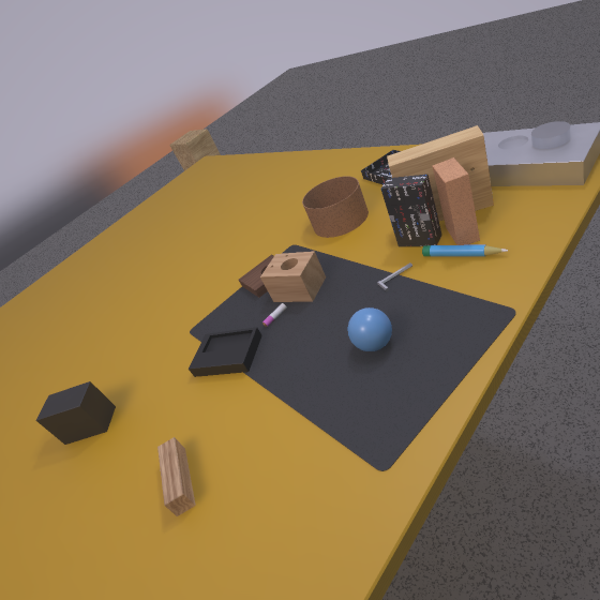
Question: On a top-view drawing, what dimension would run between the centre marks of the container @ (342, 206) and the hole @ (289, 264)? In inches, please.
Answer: 7.7

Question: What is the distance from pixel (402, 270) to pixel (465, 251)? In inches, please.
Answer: 3.5

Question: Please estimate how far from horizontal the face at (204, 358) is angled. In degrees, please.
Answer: 2

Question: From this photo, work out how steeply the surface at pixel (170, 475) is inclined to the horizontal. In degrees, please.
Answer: 0

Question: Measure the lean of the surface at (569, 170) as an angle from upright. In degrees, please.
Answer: 0

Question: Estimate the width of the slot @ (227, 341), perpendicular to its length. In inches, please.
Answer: 1.4

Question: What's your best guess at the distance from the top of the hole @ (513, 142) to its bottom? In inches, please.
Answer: 0.2

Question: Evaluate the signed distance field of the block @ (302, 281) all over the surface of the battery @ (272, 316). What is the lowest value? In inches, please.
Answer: 0.5

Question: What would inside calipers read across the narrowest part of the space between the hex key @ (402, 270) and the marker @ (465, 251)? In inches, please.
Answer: 0.9

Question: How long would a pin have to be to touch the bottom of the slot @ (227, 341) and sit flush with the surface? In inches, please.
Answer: 0.2

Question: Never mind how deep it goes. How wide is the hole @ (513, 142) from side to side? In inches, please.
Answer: 1.8

